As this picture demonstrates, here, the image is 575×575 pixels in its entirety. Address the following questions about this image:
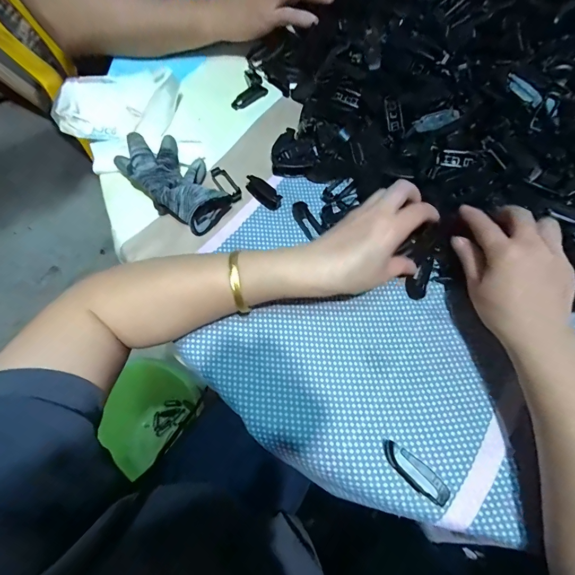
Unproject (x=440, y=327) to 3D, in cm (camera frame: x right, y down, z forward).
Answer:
(14.8, 3.8, 33.3)

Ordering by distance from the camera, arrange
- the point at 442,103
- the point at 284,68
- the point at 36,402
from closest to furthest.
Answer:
the point at 36,402, the point at 442,103, the point at 284,68

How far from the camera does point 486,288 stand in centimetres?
28.4

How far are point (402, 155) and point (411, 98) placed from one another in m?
0.072

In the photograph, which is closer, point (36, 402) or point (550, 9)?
point (36, 402)

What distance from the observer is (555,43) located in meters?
0.431

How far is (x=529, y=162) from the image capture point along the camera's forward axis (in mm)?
370

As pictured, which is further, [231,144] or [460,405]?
[231,144]

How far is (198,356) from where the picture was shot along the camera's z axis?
12.74 inches

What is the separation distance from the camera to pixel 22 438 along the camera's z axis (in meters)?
0.203

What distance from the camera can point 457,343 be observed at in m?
0.325

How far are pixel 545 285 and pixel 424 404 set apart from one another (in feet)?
0.447

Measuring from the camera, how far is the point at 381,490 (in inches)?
10.92

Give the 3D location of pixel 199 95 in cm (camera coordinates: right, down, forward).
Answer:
(-12.3, -26.8, 47.6)

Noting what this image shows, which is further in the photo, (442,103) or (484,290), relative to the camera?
(442,103)

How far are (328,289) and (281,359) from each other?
8.3 centimetres

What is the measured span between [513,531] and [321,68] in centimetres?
53.4

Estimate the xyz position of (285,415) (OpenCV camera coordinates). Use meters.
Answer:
(-0.002, 0.112, 0.299)

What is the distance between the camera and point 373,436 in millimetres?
293

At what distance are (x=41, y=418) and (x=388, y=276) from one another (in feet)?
0.907

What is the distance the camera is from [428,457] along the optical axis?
0.285 metres

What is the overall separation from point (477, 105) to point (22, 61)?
133.4 centimetres

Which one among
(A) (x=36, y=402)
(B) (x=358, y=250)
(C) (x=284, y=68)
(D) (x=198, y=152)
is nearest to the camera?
(A) (x=36, y=402)
